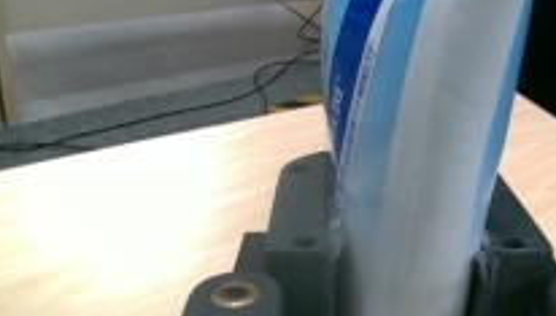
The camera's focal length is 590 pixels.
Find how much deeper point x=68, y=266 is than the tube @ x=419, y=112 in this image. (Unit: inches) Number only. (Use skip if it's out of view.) 10.1
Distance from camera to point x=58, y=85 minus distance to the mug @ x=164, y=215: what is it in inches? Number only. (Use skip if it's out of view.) skip
